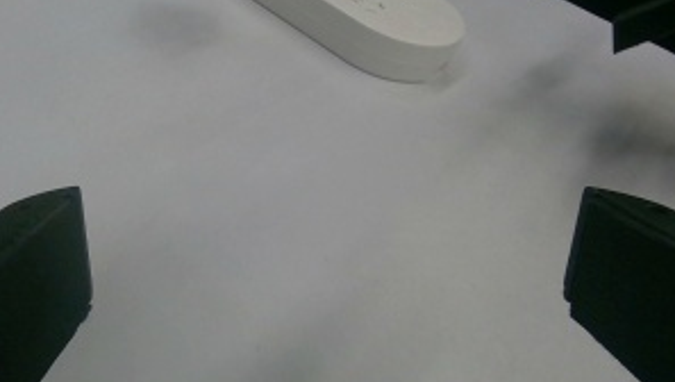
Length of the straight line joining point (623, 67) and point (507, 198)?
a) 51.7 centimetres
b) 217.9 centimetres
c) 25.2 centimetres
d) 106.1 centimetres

c

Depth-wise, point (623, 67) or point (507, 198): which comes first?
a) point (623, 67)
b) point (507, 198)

b

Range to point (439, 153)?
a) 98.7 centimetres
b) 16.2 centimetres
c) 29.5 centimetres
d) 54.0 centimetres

c

